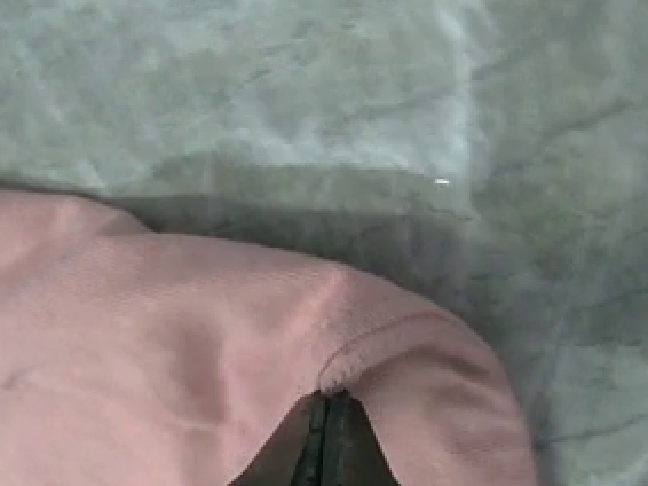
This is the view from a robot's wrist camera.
What depth does the camera see the surface at (51,416) at? A rough figure will do. Spell it out. two hundred one millimetres
For this image, determine the depth of the surface at (230,182). A rough figure will do. Spell it out. one hundred sixty-five millimetres
Tell me how far it is between the surface at (51,416) and the surface at (285,113). A rough figure will do. Spell it out. ninety-three millimetres
How far from the camera would you say the surface at (49,49) is? A rough figure will do. Spell it out. one hundred sixty-eight millimetres
Can you tell how far the surface at (285,113) is from the camera? A rough figure will do. Spell it out. one hundred fifty-five millimetres
Along the viewing direction, how far away is the surface at (10,145)? A rough figure will do. Spell it out. one hundred eighty-three millimetres
